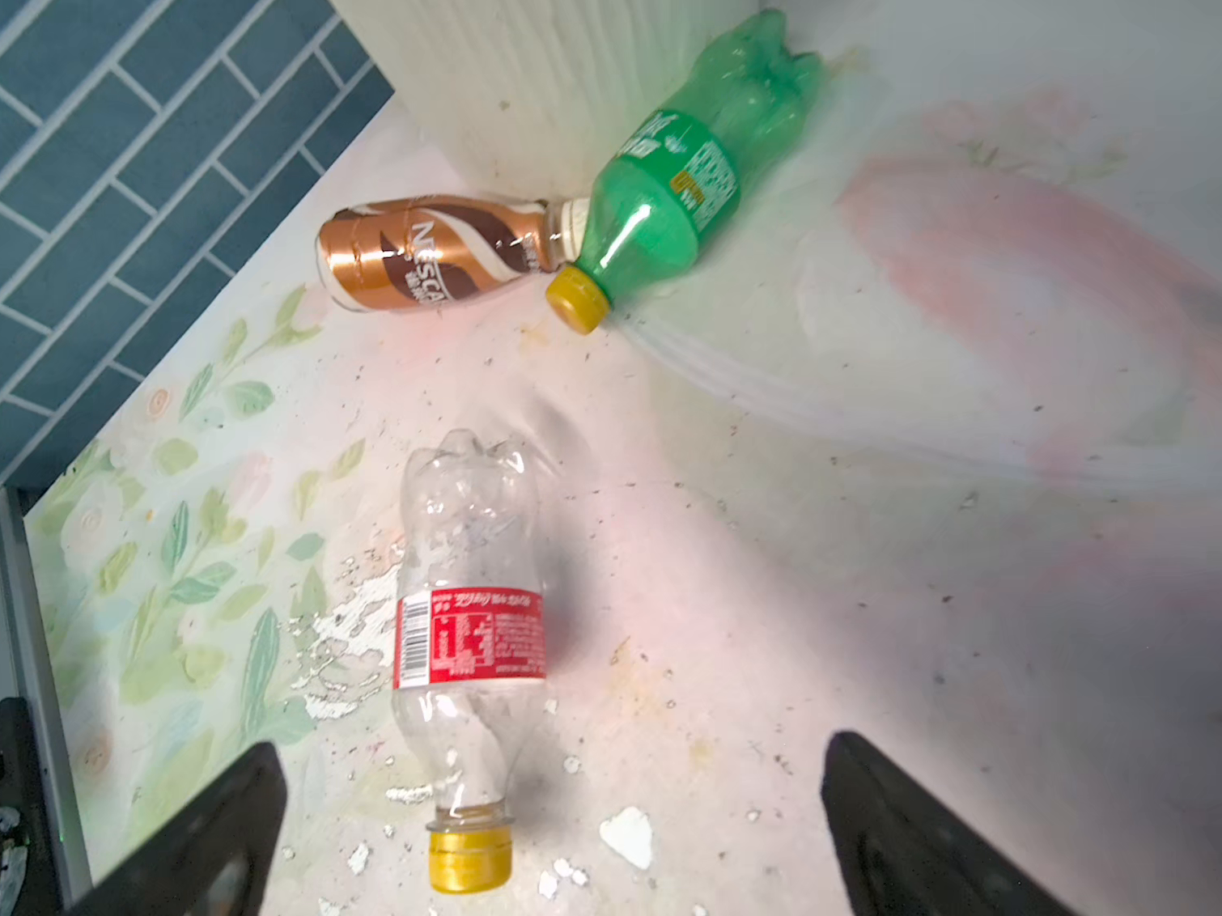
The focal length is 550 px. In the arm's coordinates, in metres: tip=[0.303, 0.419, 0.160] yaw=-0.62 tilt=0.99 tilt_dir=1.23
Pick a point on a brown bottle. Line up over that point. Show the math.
Brown bottle: at (430, 250)
Where the gripper would land: (682, 756)
Gap right in the picture: about -0.101 m
Gap up in the picture: about 0.233 m
Picture right, in the arm's axes = (cos(yaw), sin(yaw)) = (cos(-0.62), sin(-0.62)) = (0.814, -0.581)
Picture up, in the arm's axes = (-sin(yaw), cos(yaw)) = (0.581, 0.814)
Move = gap right * picture right + gap up * picture up = -0.101 * (0.814, -0.581) + 0.233 * (0.581, 0.814) = (0.053, 0.248) m
Goal = tip + move = (0.303, 0.419) + (0.053, 0.248) = (0.356, 0.667) m
Distance to move = sqrt(0.053^2 + 0.248^2) = 0.254 m
Lined up to begin with (within 0.02 m)? 0.254 >= 0.02, so no
